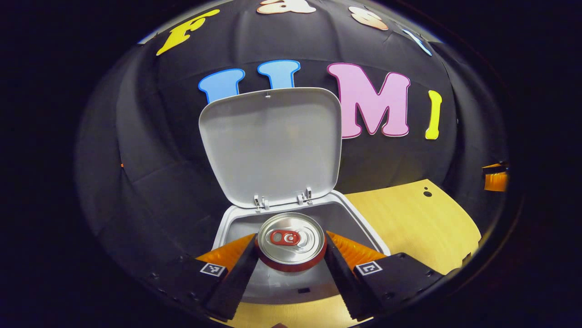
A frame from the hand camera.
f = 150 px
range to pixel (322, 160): 222 millimeters
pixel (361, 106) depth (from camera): 425 millimeters
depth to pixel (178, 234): 470 millimeters
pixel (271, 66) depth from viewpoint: 361 millimeters
